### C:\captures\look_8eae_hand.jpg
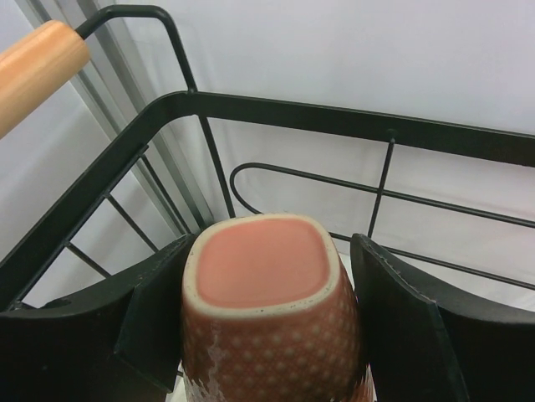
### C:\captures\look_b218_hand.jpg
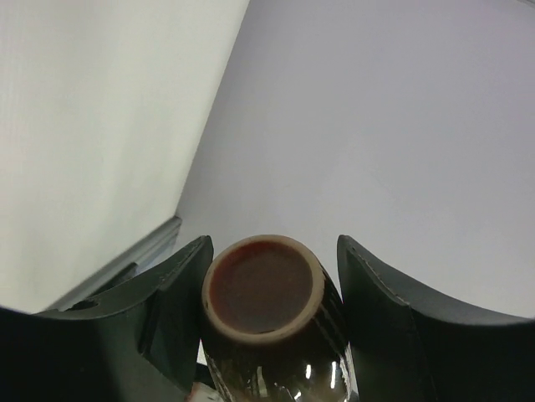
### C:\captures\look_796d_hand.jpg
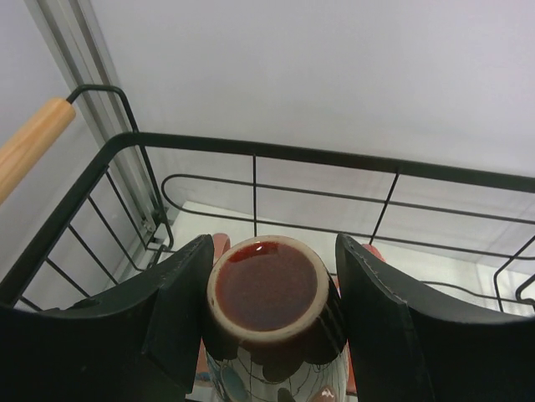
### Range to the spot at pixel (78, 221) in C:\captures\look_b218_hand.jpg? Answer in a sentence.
The spot at pixel (78, 221) in C:\captures\look_b218_hand.jpg appears at a camera distance of 40.6 centimetres.

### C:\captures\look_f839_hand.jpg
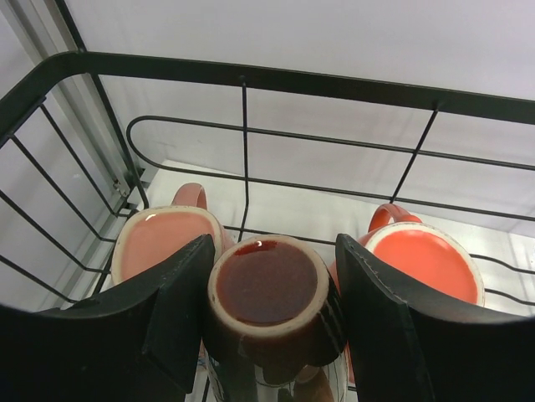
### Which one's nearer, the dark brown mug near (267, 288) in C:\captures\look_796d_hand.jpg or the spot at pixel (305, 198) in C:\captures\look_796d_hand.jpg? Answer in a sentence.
Measured from the camera, the closer of the dark brown mug near (267, 288) in C:\captures\look_796d_hand.jpg and the spot at pixel (305, 198) in C:\captures\look_796d_hand.jpg is the dark brown mug near (267, 288) in C:\captures\look_796d_hand.jpg.

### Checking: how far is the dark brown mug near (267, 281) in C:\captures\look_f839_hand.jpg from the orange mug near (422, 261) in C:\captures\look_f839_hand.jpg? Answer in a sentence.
The Euclidean distance from the dark brown mug near (267, 281) in C:\captures\look_f839_hand.jpg to the orange mug near (422, 261) in C:\captures\look_f839_hand.jpg measures 9.2 centimetres.

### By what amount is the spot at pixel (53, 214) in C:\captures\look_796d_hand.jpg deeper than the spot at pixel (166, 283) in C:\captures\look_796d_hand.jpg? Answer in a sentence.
Behind the spot at pixel (166, 283) in C:\captures\look_796d_hand.jpg, at a greater camera distance, sits the spot at pixel (53, 214) in C:\captures\look_796d_hand.jpg, by 12.5 centimetres.

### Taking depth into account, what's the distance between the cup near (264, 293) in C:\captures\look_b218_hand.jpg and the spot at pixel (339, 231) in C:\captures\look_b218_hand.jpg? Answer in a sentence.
The distance separating the cup near (264, 293) in C:\captures\look_b218_hand.jpg and the spot at pixel (339, 231) in C:\captures\look_b218_hand.jpg is roughly 67.4 centimetres.

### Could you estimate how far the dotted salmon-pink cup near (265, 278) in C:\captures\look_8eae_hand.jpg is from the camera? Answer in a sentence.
The camera is separated from the dotted salmon-pink cup near (265, 278) in C:\captures\look_8eae_hand.jpg by 10.6 centimetres.

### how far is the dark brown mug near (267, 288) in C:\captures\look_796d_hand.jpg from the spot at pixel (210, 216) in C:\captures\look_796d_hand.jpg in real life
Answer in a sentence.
The estimated distance from the dark brown mug near (267, 288) in C:\captures\look_796d_hand.jpg to the spot at pixel (210, 216) in C:\captures\look_796d_hand.jpg is 29.1 centimetres.

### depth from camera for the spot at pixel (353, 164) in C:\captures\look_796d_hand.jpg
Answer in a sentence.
The depth of the spot at pixel (353, 164) in C:\captures\look_796d_hand.jpg is 26.6 centimetres.

